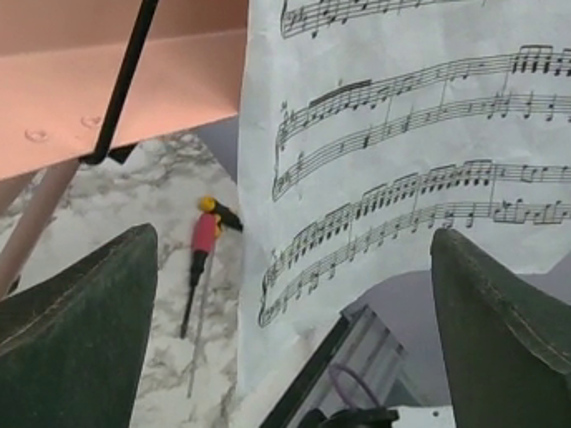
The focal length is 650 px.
Estimate the real-world distance between the screwdriver at (204,243) and the page at (450,35). Tell me briefly. -> Somewhere around 22.5 in.
Camera-wise, the screwdriver at (204,243) or the page at (450,35), which is closer? Tell me briefly. -> The page.
How far is the spot at pixel (402,150) from where the picture was taken? Tell me briefly. -> 9.9 in or so.
Is the camera closer to the spot at pixel (63,95) than to the spot at pixel (377,136)? (Y/N) -> Y.
Distance to the spot at pixel (229,286) exceeds distance to the spot at pixel (508,218) by how much? Tell me briefly. -> Approximately 19.3 in.
What's the depth to the spot at pixel (206,2)? Tell me briefly. -> It's 7.5 in away.
What is the distance between the camera and the spot at pixel (349,403)? Tell me briefly. -> I'd estimate 31.9 in.
